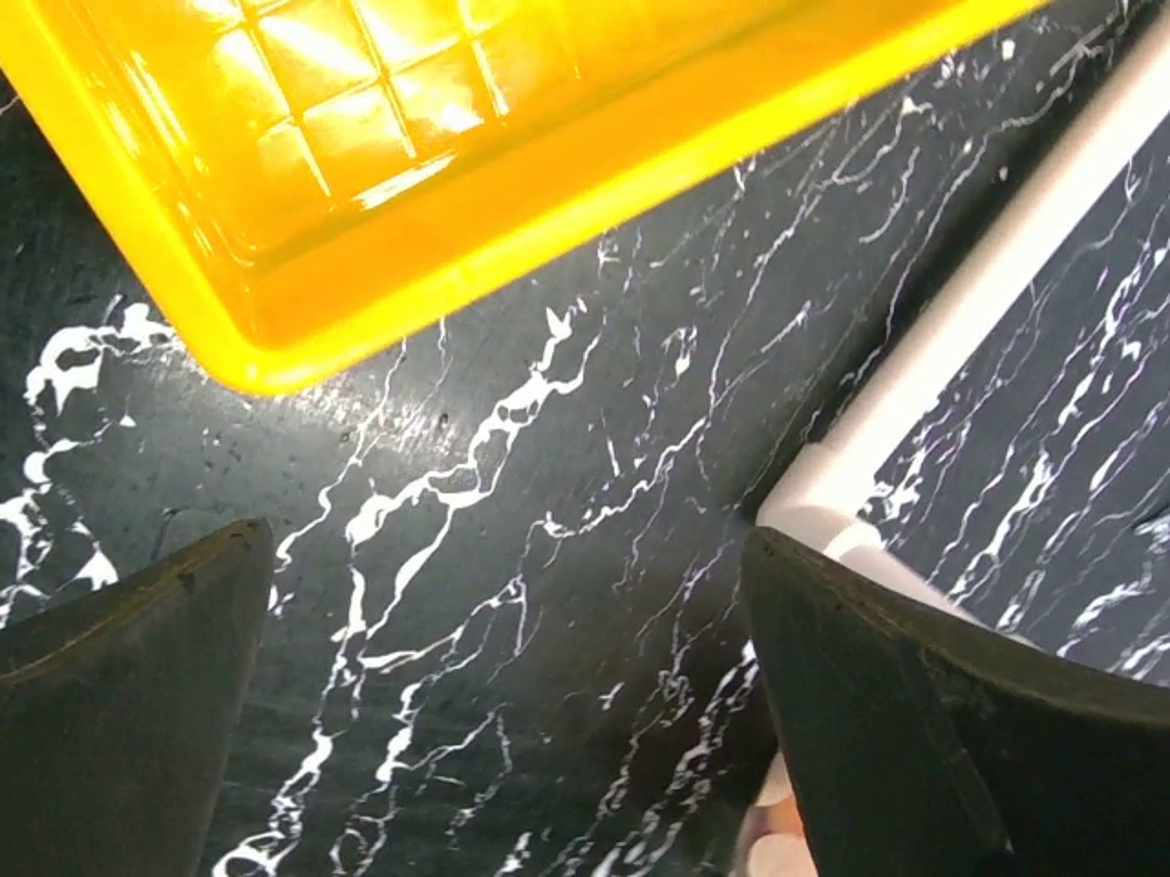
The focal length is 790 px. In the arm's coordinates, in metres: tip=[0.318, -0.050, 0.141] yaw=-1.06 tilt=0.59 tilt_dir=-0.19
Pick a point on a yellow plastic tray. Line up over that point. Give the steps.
Yellow plastic tray: pixel (489, 185)
Going straight down, the gripper lands at: (356, 351)
Error right in the picture ≈ 0.035 m
Error up in the picture ≈ 0.052 m
Picture right, in the arm's axes = (cos(yaw), sin(yaw)) = (cos(-1.06), sin(-1.06)) = (0.489, -0.872)
Picture up, in the arm's axes = (-sin(yaw), cos(yaw)) = (0.872, 0.489)
Move = error right · picture right + error up · picture up = 0.035 · (0.489, -0.872) + 0.052 · (0.872, 0.489) = (0.062, -0.005) m
Goal = tip + move = (0.318, -0.050) + (0.062, -0.005) = (0.380, -0.055) m
Length of the move = √(0.062² + (-0.005)²) = 0.062 m
Already lined up (within 0.02 m)? 0.062 ≥ 0.02, so no
